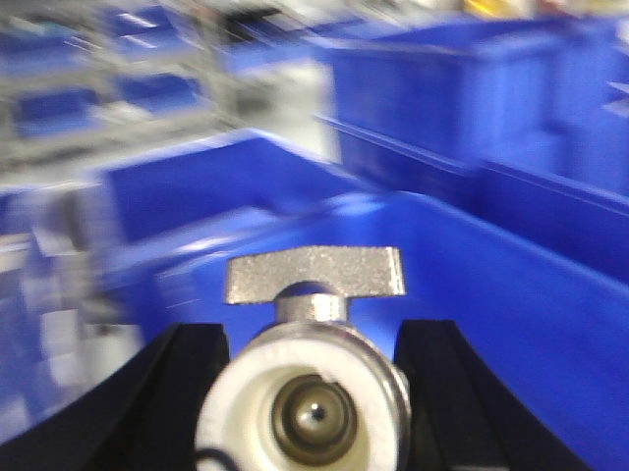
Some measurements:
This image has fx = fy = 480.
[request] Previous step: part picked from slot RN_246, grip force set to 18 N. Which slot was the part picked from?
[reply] RN_246.
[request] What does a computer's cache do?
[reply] It keeps frequently used data close by so it can be accessed faster.
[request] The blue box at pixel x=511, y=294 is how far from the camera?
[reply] Looks like 48.7 centimetres.
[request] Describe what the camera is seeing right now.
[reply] Two black gripper fingers are around a shiny metal part with a round opening and a flat bar on top, with blurry blue bins in the background.
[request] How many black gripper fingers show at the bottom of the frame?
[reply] Two.
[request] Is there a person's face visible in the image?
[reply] No, no face visible.
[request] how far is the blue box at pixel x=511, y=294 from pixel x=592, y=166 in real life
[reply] That's roughly 40.8 centimetres.
